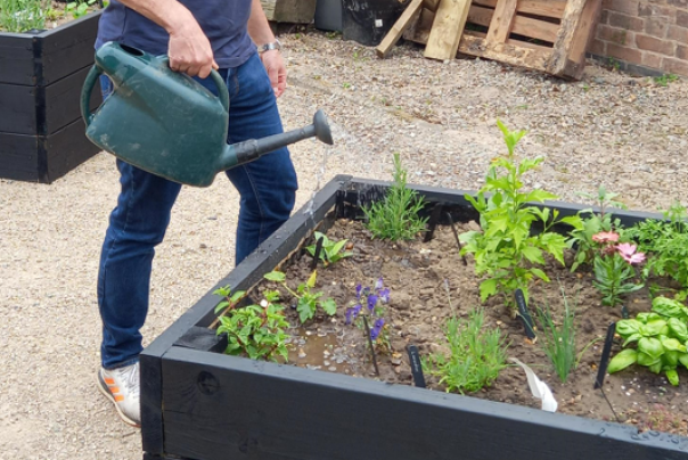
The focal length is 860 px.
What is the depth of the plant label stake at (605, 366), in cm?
183.2
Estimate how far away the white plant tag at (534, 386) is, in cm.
174.8
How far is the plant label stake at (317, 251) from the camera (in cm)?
236.5
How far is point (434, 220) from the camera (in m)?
2.60
